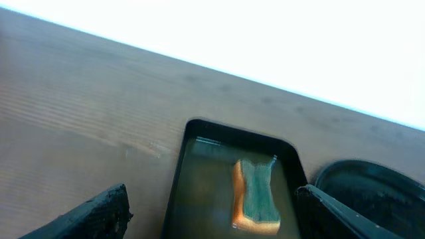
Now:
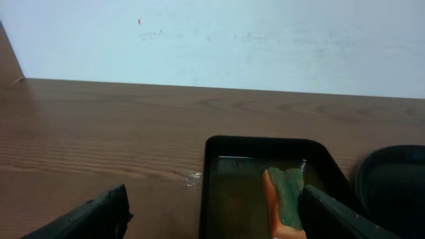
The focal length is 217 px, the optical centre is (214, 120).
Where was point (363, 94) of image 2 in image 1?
[340, 104]
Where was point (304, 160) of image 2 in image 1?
[274, 157]
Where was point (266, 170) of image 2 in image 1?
[239, 162]
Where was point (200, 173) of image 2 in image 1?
[174, 151]
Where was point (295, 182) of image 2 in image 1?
[263, 177]
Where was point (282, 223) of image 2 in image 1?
[244, 213]
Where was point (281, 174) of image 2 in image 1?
[252, 168]
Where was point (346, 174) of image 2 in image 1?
[308, 178]
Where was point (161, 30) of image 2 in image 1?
out of view
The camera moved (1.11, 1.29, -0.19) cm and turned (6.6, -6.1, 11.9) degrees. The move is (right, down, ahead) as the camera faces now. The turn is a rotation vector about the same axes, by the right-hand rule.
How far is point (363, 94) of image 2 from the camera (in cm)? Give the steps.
Match in image 1: (340, 104)
Lens distortion: small
Without the rotation = (340, 104) rotated by (-6.6, 6.1, -11.9) degrees = (368, 99)
Disparity in x = 368 - 363 = 5 px, too small to triangulate
Depth ~ 62.2 cm
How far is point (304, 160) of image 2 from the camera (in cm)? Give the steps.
Match in image 1: (274, 157)
Lens distortion: small
Without the rotation = (274, 157) rotated by (-6.6, 6.1, -11.9) degrees = (311, 168)
Disparity in y = 168 - 160 = 8 px, too small to triangulate
Depth ~ 35.5 cm
